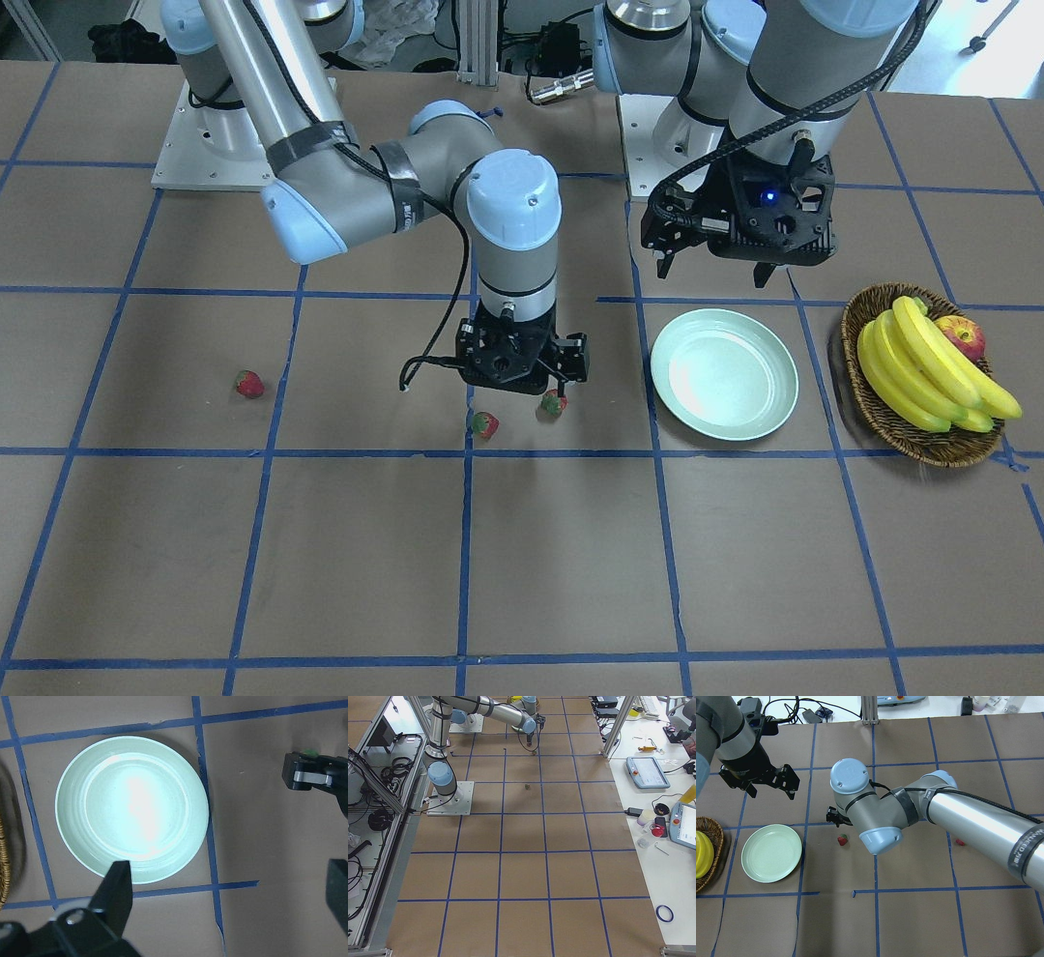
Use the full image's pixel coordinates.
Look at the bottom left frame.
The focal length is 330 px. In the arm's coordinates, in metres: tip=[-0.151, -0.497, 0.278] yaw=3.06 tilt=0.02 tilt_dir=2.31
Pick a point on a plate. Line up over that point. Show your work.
Plate: at (131, 807)
Spot straight below the gripper: (216, 773)
Offset right in the picture ≈ -0.114 m
Offset up in the picture ≈ -0.045 m
Picture right, in the arm's axes = (cos(yaw), sin(yaw)) = (cos(3.06), sin(3.06)) = (-0.997, 0.082)
Picture up, in the arm's axes = (-sin(yaw), cos(yaw)) = (-0.082, -0.997)
Move = offset right * picture right + offset up * picture up = -0.114 * (-0.997, 0.082) + (-0.045) * (-0.082, -0.997) = (0.117, 0.036) m
Goal = tip + move = (-0.151, -0.497) + (0.117, 0.036) = (-0.034, -0.461) m
Distance to move = sqrt(0.117^2 + 0.036^2) = 0.122 m
Already lined up (within 0.02 m)? 0.122 >= 0.02, so no
